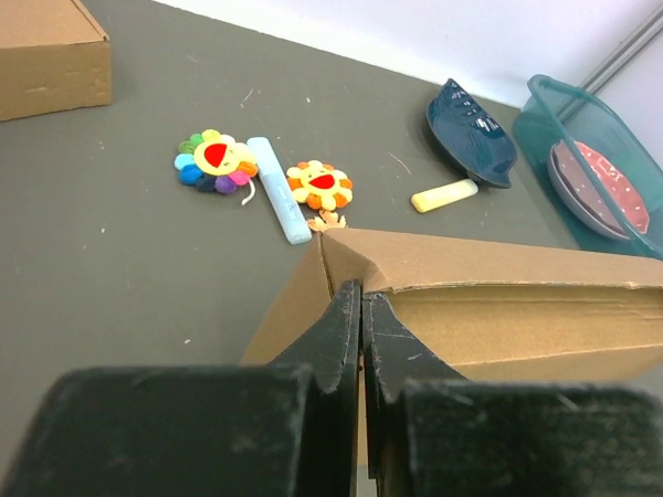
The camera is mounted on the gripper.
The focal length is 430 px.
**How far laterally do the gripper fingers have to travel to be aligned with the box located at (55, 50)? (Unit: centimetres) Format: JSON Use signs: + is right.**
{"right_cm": -23.0}

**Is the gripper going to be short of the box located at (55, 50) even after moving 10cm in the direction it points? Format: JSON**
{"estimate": true}

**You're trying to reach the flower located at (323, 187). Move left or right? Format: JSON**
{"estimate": "left"}

